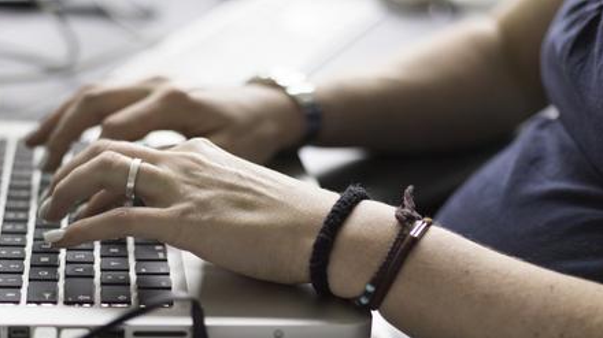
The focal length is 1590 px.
From the camera's point of view, is the wristwatch at x=296, y=95 or the beaded bracelet at x=396, y=252 farther away?
Answer: wristwatch
Give me a length estimate for the beaded bracelet at x=396, y=252. Answer in mm. Just the number.
Answer: 66
I want to know how far the laptop keyboard at x=44, y=264 is from the camera. Answer in mm. Just the number.
Answer: 854
